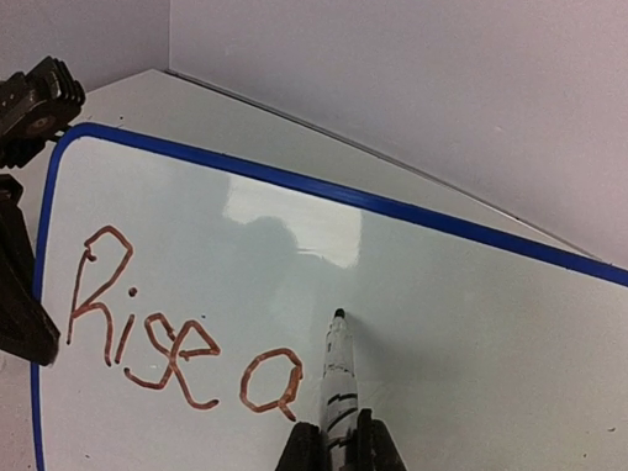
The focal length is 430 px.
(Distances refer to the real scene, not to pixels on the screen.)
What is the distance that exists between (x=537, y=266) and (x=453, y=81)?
445 millimetres

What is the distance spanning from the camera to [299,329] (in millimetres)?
148

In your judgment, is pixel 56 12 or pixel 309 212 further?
pixel 56 12

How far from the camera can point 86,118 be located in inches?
22.13

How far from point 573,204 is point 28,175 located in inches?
27.25

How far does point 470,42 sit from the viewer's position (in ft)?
1.537

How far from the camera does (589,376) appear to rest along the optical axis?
0.430 ft

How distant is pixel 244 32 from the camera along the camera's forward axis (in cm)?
65.3

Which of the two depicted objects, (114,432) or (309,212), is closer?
(309,212)

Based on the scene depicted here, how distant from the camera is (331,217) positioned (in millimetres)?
141

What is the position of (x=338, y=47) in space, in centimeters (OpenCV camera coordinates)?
(3.4, -27.2, 57.4)

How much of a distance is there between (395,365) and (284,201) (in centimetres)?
6.9

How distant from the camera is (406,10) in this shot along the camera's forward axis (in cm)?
49.3

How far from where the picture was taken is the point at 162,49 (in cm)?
76.3

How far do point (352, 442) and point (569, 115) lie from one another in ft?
1.659

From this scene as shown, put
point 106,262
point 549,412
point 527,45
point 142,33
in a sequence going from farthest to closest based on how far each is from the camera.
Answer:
1. point 142,33
2. point 527,45
3. point 106,262
4. point 549,412

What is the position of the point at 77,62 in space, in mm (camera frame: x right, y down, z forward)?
(-408, -292, 611)
